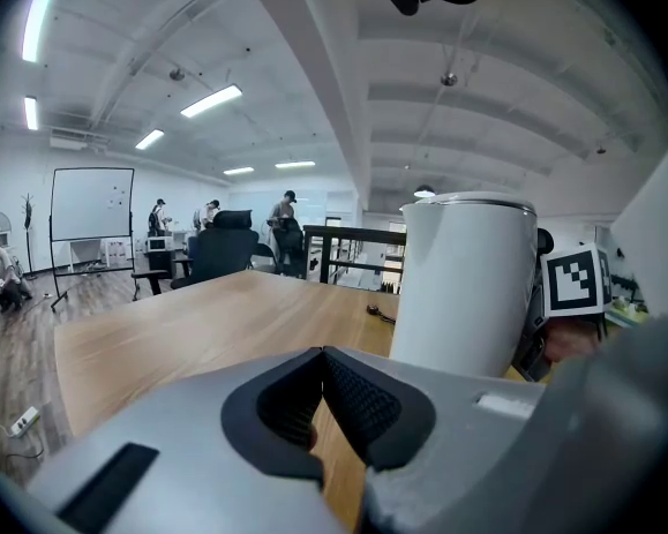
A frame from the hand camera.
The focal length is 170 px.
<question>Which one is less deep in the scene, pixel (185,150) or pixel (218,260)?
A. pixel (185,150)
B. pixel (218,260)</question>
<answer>B</answer>
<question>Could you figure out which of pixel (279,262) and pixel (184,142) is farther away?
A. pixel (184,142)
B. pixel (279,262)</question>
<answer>A</answer>
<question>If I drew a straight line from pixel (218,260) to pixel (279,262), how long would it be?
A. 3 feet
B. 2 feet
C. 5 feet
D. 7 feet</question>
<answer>C</answer>
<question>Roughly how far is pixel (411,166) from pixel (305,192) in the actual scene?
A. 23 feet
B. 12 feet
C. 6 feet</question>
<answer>B</answer>
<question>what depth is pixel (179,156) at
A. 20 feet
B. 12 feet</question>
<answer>B</answer>
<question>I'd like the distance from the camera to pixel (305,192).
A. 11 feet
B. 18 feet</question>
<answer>B</answer>
